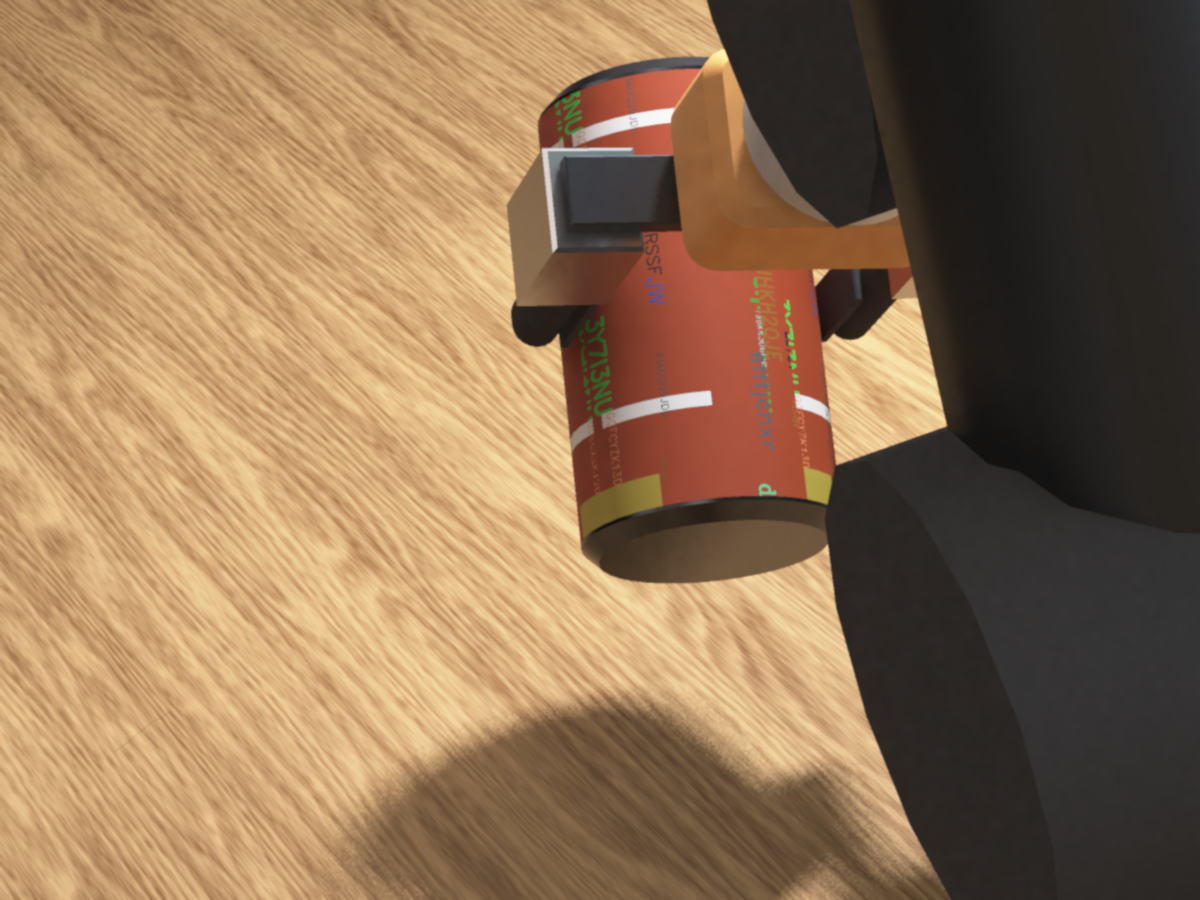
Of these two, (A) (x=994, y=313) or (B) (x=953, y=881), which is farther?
(B) (x=953, y=881)

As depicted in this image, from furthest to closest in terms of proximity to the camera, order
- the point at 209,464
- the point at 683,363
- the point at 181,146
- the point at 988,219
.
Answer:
the point at 181,146 > the point at 209,464 > the point at 683,363 > the point at 988,219

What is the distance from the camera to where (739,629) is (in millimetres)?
1231

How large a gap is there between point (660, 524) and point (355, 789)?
152 millimetres

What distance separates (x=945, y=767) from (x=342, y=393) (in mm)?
624

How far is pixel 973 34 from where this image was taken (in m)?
0.75

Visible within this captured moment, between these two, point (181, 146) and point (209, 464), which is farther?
point (181, 146)

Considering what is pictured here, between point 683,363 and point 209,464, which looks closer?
point 683,363

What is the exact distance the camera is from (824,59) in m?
0.86

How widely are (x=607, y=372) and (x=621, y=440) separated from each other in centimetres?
1.8

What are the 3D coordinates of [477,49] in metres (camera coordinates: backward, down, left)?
(-1.668, -0.150, 0.046)

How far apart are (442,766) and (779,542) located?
0.448 ft

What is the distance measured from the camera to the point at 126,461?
141.1cm

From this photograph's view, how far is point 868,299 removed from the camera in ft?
3.65

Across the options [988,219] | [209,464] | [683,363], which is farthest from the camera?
[209,464]

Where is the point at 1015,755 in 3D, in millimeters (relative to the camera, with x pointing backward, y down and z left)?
(-773, 53, -72)

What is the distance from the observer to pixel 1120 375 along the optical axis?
767mm

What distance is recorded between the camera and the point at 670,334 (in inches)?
43.26

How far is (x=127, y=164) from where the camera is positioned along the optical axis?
1639 mm

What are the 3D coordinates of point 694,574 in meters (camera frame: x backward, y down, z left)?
(-1.136, 0.032, -0.024)

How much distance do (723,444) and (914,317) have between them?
30.3cm

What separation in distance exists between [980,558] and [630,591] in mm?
493

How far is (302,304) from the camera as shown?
1492mm
